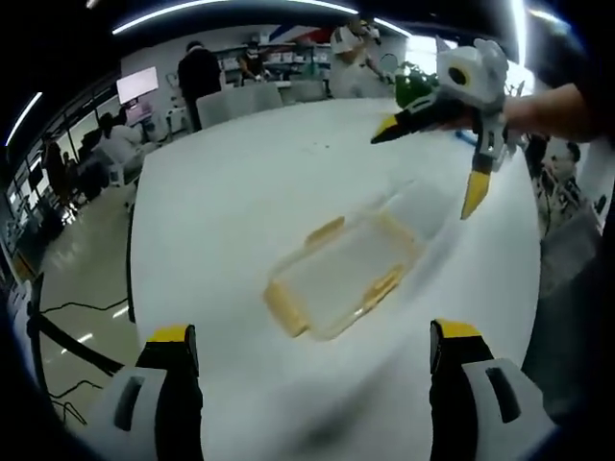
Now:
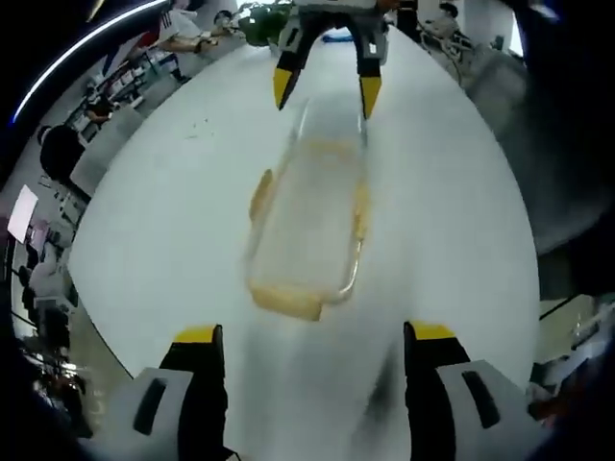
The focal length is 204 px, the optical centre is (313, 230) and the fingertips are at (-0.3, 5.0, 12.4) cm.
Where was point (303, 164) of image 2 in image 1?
[368, 230]
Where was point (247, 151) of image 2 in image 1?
[338, 191]
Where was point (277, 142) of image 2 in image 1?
[362, 198]
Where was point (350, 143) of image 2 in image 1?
[414, 234]
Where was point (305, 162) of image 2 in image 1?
[370, 230]
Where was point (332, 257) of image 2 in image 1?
[336, 306]
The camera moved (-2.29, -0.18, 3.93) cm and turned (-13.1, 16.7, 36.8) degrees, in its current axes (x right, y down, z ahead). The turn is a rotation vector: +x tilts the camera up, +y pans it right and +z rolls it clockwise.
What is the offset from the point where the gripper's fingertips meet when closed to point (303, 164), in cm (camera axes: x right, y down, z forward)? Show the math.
Same point in image 1: (368, 230)
Lens distortion: too large to triangulate
Estimated depth ≈ 24.5 cm
Right of the camera ≈ -1.3 cm
Down from the camera ≈ -8.2 cm
Offset = (right, down, depth) − fingertips = (-1.3, -8.2, 24.5) − (-0.3, 5.0, 12.4) = (-1.0, -13.2, 12.1) cm
Is that point where the fingertips would close? no
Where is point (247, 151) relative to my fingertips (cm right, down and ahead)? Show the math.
Same point in image 1: (338, 191)
Lens distortion: too large to triangulate
Estimated depth ≈ 28.3 cm
Right of the camera ≈ -10.1 cm
Down from the camera ≈ -12.1 cm
Offset = (right, down, depth) − fingertips = (-10.1, -12.1, 28.3) − (-0.3, 5.0, 12.4) = (-9.8, -17.1, 15.9) cm
Is that point where the fingertips would close? no
